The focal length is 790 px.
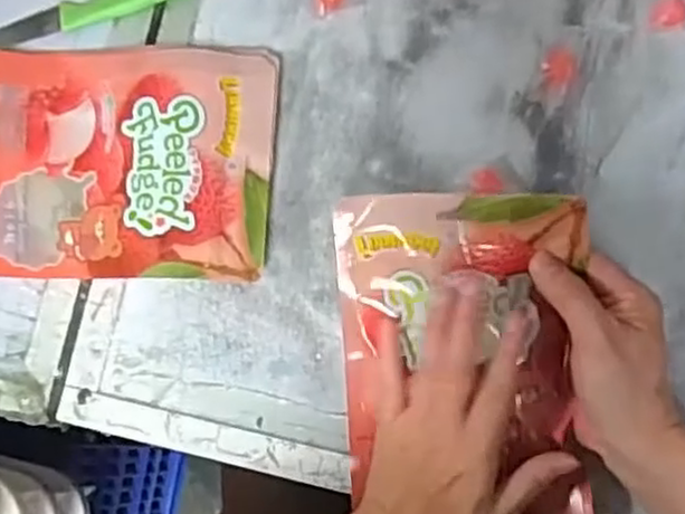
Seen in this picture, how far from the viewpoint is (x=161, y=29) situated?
611 millimetres

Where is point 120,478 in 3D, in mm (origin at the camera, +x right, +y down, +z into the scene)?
(-276, 276, 957)

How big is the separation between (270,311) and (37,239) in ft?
0.579

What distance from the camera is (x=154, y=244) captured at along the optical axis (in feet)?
1.779

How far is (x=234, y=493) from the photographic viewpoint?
2.122ft

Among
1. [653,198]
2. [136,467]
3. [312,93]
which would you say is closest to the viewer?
[653,198]

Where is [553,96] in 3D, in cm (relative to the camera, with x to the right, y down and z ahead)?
(14.4, -10.7, 55.5)

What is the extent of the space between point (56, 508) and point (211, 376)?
241 millimetres

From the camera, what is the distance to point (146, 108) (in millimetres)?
567

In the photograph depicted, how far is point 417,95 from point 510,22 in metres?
0.080

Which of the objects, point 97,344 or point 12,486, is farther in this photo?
point 12,486

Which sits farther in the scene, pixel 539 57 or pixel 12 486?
pixel 12 486

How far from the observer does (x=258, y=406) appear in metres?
0.539

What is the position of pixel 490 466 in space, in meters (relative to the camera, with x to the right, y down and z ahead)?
(0.086, 0.122, 0.448)

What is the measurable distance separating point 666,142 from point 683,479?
233 millimetres

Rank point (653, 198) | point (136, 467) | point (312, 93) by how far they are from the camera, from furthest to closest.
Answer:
point (136, 467)
point (312, 93)
point (653, 198)

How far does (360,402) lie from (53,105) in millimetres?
309

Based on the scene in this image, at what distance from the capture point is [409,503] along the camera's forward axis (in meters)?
0.455

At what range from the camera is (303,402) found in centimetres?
53.5

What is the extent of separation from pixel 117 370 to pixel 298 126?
21.6 cm

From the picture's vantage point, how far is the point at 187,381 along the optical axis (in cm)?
55.0

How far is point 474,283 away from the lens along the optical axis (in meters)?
0.462
